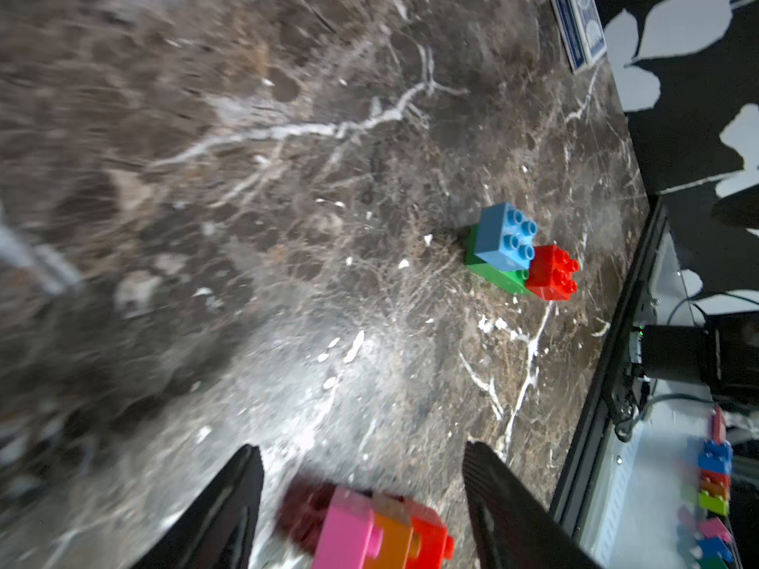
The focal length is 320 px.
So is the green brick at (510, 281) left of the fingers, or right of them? right
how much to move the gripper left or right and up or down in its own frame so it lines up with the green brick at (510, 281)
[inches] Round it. 5 right, 1 down
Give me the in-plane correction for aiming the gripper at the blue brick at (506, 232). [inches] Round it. 4 right, 1 up
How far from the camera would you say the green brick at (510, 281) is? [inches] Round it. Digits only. 9
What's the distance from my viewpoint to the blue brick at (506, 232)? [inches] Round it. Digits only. 8
